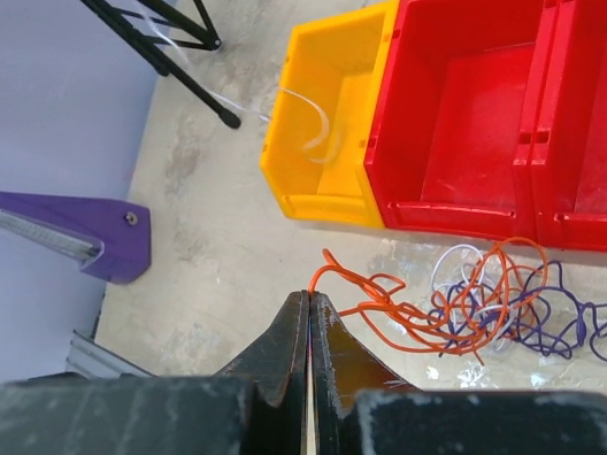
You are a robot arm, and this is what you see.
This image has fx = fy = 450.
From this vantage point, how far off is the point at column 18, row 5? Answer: 69.6 cm.
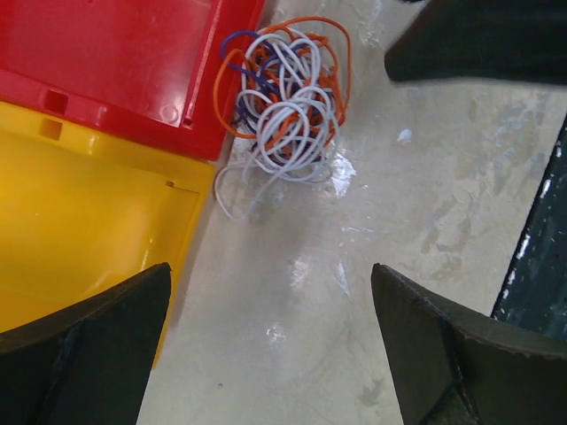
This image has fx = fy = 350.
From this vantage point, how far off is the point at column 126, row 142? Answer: 13.3 cm.
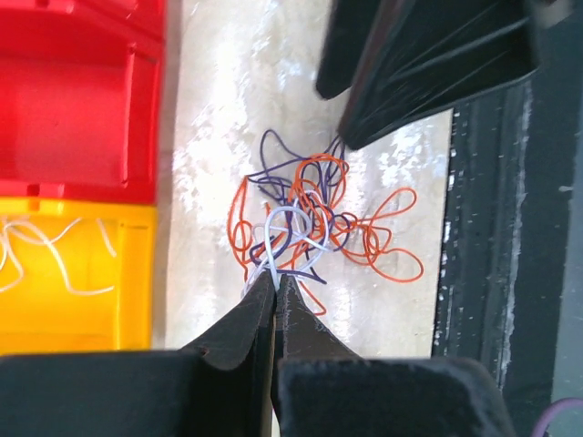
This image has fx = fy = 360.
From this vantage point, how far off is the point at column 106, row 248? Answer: 28.7 cm.
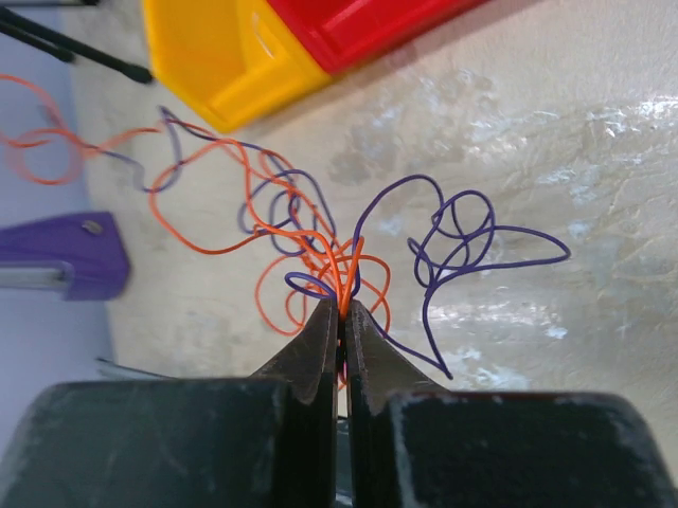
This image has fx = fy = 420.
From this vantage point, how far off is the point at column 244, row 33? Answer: 34.1 cm.
